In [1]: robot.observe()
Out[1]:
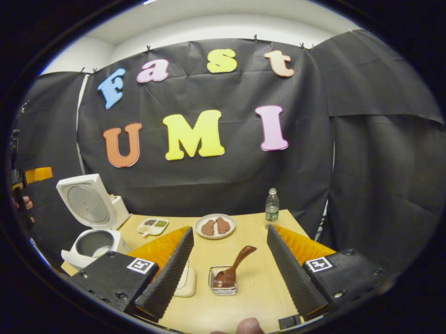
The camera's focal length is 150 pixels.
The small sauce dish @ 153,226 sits 69.7 centimetres from the camera.
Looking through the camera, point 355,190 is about 61.7 centimetres away.
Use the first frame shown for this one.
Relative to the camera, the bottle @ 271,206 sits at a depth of 58.6 centimetres.
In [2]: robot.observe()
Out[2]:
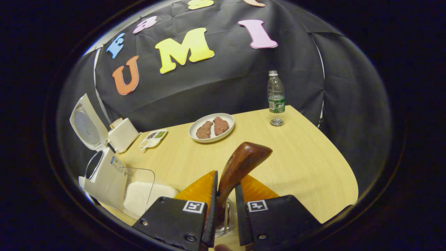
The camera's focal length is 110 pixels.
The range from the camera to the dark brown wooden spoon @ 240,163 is 8.6 centimetres.
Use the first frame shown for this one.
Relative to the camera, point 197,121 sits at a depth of 84.1 centimetres.
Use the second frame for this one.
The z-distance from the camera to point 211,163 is 31.1 centimetres.
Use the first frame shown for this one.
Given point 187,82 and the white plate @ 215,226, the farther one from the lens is point 187,82.
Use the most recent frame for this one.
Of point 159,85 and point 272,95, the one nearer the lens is point 272,95.
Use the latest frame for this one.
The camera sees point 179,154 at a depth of 38.7 centimetres.
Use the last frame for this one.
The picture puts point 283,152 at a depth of 27.2 centimetres.
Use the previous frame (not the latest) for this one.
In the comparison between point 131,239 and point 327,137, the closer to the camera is point 131,239.
